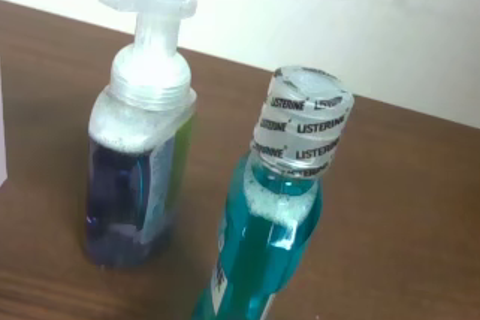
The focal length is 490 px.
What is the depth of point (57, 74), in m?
0.473
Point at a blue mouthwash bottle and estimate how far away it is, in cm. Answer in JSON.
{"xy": [272, 213], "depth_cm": 18.4}
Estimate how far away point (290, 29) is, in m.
0.587
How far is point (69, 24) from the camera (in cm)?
56.6
